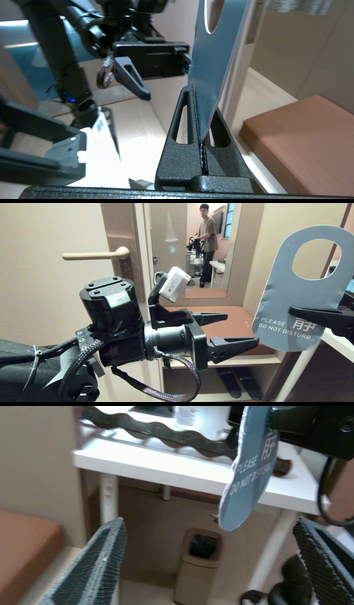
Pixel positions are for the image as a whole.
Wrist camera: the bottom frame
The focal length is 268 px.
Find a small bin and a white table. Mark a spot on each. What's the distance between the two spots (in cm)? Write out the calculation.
Small bin: pixel (198, 567), depth ≈ 104.7 cm
White table: pixel (179, 469), depth ≈ 60.4 cm
Difference across the image ≈ 28.4 cm
Depth difference = 104.7 − 60.4 = 44.3 cm
Distance = √(difference across the image² + depth difference²) = √(28.4² + 44.3²) = 52.6 cm
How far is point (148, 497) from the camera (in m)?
1.842
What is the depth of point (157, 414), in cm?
88.8
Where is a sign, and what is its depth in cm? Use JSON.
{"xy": [253, 466], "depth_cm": 16.1}
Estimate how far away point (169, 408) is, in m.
0.949
